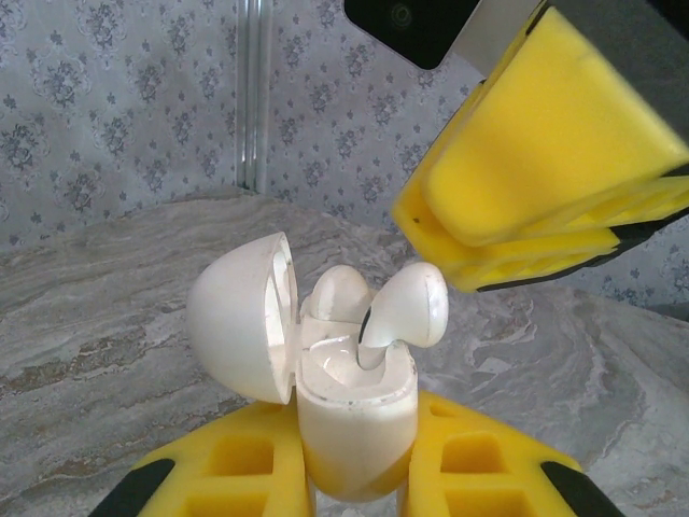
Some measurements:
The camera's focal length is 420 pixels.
Give the 3D distance separating the spot at pixel x=325, y=195 and the spot at pixel x=601, y=487. [inches] Format: JSON
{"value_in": 22.8}
What depth would a depth sensor at the camera report for the spot at pixel x=395, y=303 in inches? Format: JSON
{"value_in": 2.5}
Tell me the distance from the viewpoint to the spot at pixel x=325, y=195. [inches] Format: JSON
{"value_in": 29.7}
The spot at pixel x=234, y=87 closer than 62 inches to the lens? Format: JSON
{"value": true}
Pick the nearer of the spot at pixel x=601, y=487 and the spot at pixel x=602, y=336. Format: JSON
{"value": "spot at pixel x=601, y=487"}
Using depth, how far is the spot at pixel x=395, y=303 from the spot at pixel x=234, y=87 in inches? Format: JSON
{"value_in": 29.5}
How far apart are the spot at pixel x=602, y=336 and the spot at pixel x=350, y=469 in real space, point to point in inches? Format: JSON
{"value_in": 18.9}
What's the z-distance of the spot at pixel x=603, y=212 from the camera in inches? Format: JSON
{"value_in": 2.9}
